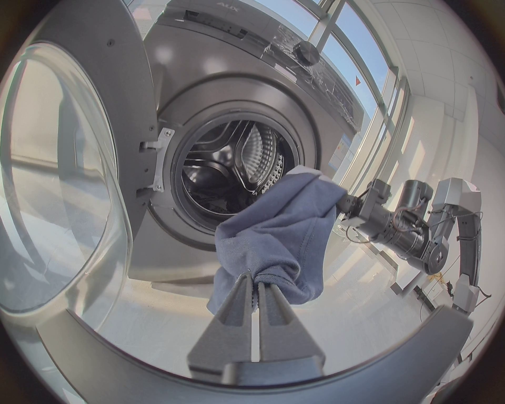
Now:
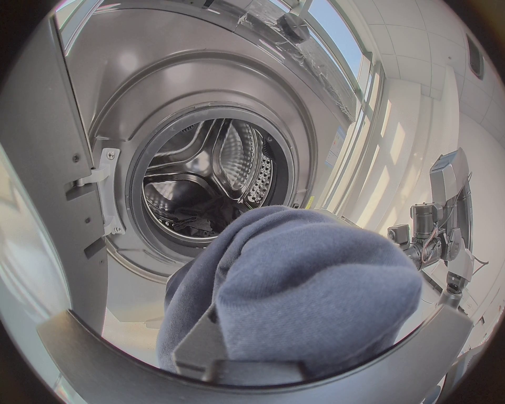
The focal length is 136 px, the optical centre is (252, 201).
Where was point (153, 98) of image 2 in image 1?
[202, 101]
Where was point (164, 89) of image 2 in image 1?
[209, 96]
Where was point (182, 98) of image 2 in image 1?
[222, 103]
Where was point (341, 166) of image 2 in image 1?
[358, 177]
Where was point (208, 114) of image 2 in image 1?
[239, 116]
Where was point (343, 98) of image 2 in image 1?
[348, 110]
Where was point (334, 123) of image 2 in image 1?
[338, 131]
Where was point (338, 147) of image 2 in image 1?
[342, 152]
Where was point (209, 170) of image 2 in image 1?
[232, 162]
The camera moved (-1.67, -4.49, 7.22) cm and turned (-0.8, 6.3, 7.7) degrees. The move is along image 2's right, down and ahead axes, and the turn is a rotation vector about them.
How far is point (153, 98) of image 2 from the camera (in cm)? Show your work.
Match in image 1: (202, 101)
Lens distortion: too large to triangulate
Depth: about 11.4 cm
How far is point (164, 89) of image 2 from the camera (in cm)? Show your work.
Match in image 1: (209, 96)
Lens distortion: too large to triangulate
Depth: about 11.4 cm
